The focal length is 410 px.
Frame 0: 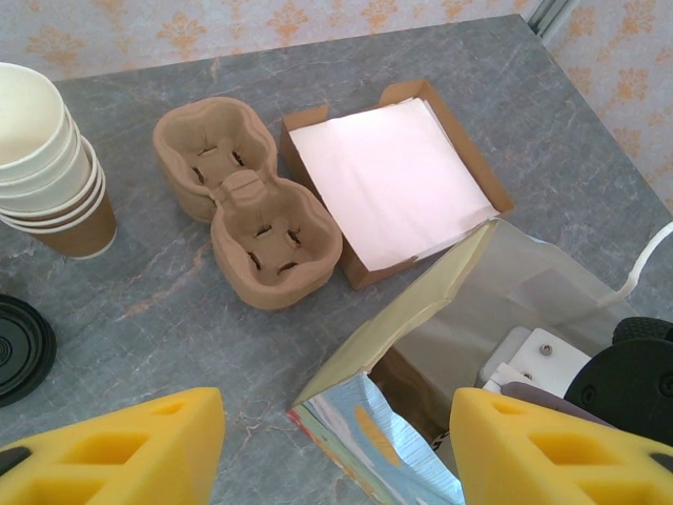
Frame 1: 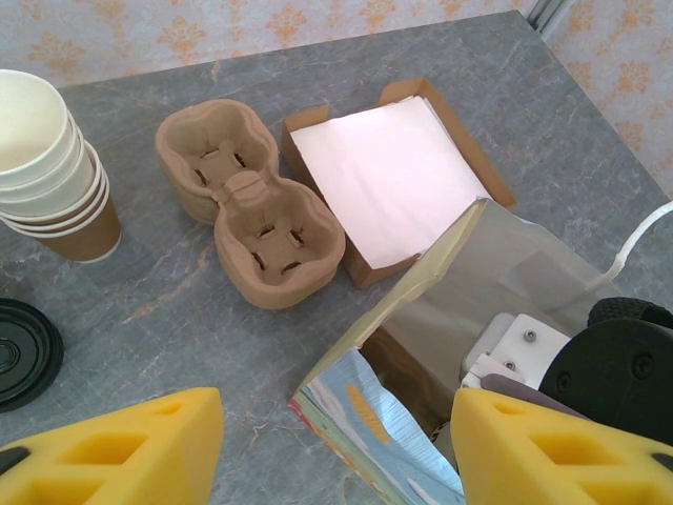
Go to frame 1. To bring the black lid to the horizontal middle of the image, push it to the right.
